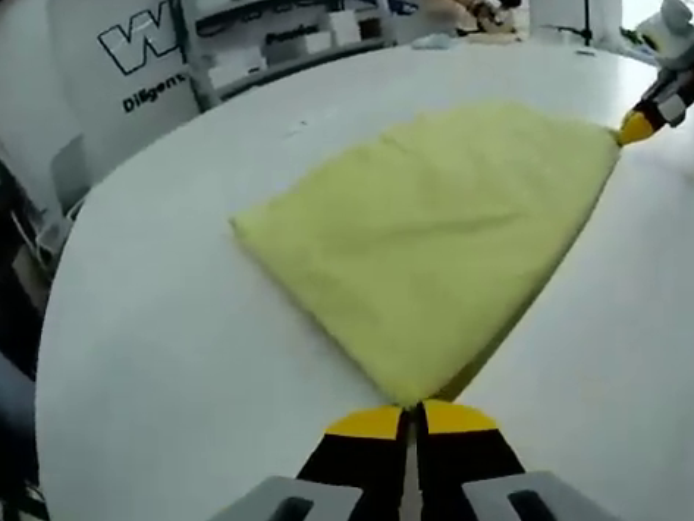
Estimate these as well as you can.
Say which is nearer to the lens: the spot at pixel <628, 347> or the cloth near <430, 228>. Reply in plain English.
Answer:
It's the spot at pixel <628, 347>.
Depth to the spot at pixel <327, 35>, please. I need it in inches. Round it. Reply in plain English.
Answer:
Approximately 76 inches.
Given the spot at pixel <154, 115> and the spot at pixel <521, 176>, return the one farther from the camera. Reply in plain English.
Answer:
The spot at pixel <154, 115> is deeper.
